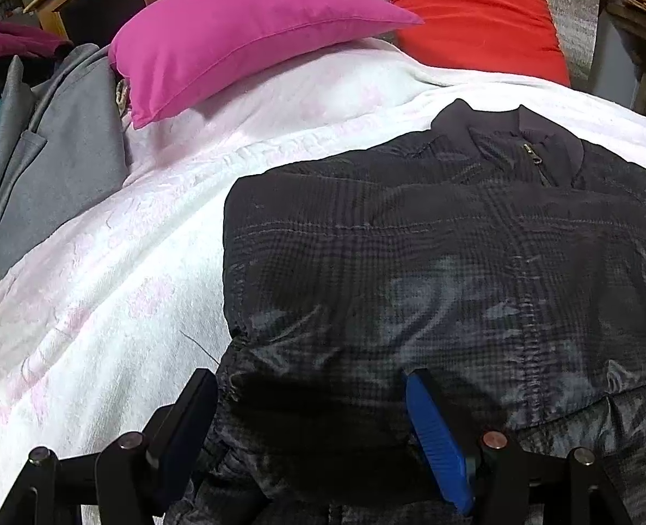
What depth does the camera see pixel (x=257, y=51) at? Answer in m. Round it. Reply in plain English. The z-distance from the camera to pixel (x=257, y=51) is 0.33 m.
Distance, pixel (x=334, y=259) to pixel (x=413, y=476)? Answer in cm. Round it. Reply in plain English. Taking depth into account, pixel (x=334, y=259) and pixel (x=413, y=476) are 10 cm apart.
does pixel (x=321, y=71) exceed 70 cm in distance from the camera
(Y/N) N
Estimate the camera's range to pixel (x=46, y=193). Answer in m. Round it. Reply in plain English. Looking through the camera, pixel (x=46, y=193) is about 0.35 m away.
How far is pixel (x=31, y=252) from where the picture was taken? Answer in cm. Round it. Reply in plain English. From the lens, pixel (x=31, y=252) is about 33 cm away.
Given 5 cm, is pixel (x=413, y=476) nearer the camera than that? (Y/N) N
